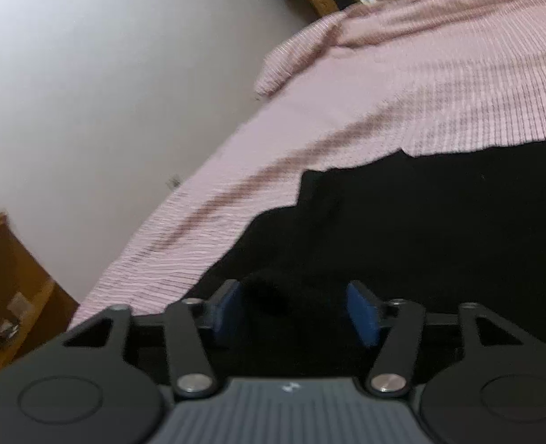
distant one of point (510, 288), the black garment located at (466, 236) - The black garment located at (466, 236).
point (520, 324)–the black garment located at (466, 236) distance - 84mm.
viewer distance to point (67, 124) - 1524mm.
